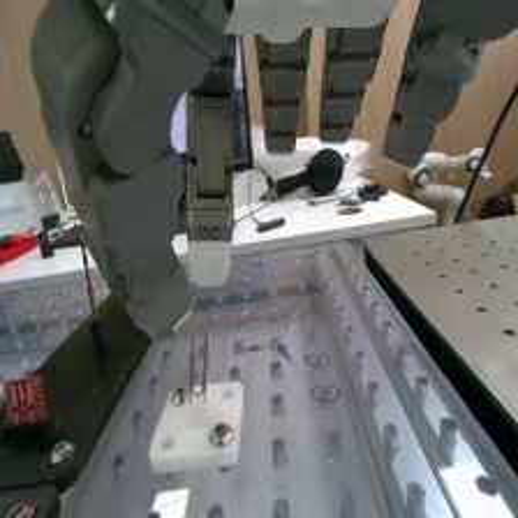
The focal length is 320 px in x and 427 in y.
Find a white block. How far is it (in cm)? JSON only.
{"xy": [186, 447], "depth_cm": 13.8}
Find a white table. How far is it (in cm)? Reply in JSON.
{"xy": [304, 223], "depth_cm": 70.8}
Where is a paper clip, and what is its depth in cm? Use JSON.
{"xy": [200, 368], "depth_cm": 19.6}
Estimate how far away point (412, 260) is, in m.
0.294
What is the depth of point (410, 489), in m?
0.117
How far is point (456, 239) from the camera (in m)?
0.323
